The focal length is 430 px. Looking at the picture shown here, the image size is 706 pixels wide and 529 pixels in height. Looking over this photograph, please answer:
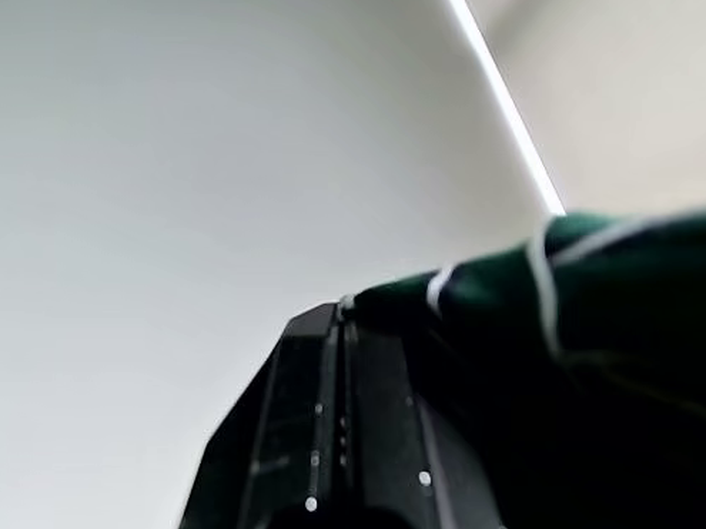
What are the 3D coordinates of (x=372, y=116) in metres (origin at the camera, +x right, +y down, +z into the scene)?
(0.039, -0.291, 0.847)

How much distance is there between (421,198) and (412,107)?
20.1 cm

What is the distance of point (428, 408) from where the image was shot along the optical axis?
62mm

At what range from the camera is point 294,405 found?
0.062 meters

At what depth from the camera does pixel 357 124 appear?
82.9 cm

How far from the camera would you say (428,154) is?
882 mm

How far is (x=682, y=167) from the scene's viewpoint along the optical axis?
37.66 inches

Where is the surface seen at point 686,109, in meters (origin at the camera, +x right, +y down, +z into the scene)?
(0.674, -0.315, 0.898)

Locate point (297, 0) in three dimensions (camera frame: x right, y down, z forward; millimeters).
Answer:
(-110, -519, 845)

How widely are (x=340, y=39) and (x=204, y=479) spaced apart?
3.068ft

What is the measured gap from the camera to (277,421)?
61 millimetres

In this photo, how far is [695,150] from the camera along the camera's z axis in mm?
923

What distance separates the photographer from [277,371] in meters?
0.067

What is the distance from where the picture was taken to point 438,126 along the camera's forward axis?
912 millimetres
